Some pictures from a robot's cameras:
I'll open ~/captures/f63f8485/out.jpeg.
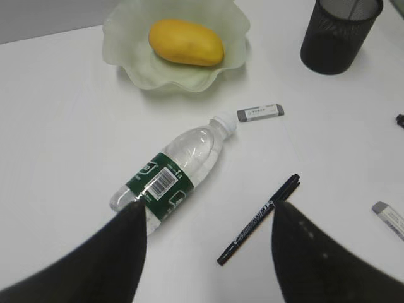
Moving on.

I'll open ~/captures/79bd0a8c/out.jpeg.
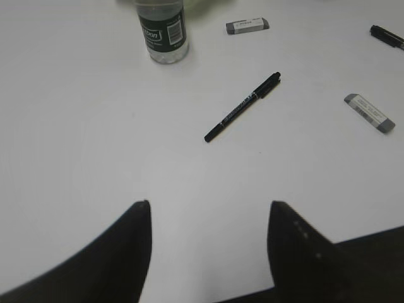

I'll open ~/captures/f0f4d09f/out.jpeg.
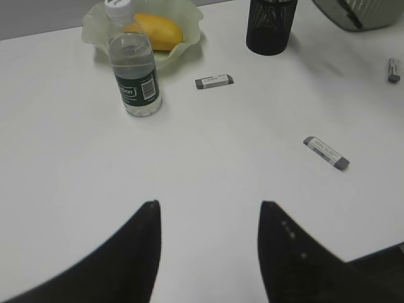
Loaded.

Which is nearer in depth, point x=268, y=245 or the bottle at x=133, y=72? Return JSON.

{"result": "point x=268, y=245"}

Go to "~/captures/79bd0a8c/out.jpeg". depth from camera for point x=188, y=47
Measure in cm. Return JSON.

{"result_cm": 44.6}

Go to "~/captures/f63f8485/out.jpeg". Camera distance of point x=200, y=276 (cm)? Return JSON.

{"result_cm": 33.3}

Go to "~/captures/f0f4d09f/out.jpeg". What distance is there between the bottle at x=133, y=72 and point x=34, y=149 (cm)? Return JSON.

{"result_cm": 18.4}

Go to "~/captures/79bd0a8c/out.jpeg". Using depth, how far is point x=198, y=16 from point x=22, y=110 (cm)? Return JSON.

{"result_cm": 28.4}

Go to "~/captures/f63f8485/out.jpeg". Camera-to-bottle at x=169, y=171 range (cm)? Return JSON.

{"result_cm": 33.1}

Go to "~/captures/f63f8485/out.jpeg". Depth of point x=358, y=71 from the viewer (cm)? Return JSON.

{"result_cm": 45.3}

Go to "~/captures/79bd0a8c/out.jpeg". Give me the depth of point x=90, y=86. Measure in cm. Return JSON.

{"result_cm": 42.5}

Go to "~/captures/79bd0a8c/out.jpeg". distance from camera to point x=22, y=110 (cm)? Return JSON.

{"result_cm": 40.9}

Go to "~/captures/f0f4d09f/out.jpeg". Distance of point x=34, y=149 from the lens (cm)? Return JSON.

{"result_cm": 44.8}

